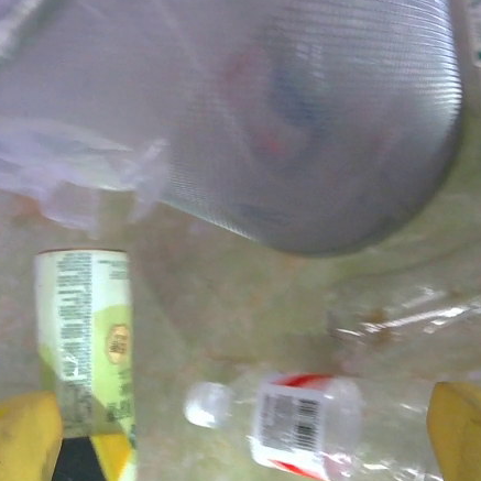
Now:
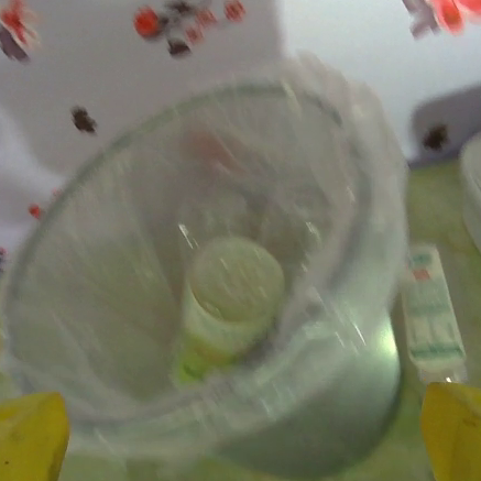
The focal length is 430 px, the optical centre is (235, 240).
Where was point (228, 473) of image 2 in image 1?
[253, 264]
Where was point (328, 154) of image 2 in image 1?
out of view
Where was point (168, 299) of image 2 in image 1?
hidden
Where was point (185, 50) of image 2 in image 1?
out of view
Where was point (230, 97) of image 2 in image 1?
out of view
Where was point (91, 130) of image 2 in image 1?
out of view
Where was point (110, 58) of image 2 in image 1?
out of view
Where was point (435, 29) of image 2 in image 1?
out of view
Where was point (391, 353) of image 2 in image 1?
[447, 53]
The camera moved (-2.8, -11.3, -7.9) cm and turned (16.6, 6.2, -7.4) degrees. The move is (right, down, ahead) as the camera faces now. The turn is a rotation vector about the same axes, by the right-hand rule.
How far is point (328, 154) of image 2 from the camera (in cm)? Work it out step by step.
Same point in image 1: out of view, so can't triangulate
Depth ≈ 25.2 cm
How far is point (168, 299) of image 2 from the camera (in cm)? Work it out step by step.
Same point in image 1: hidden, so can't triangulate
Depth ≈ 43.4 cm
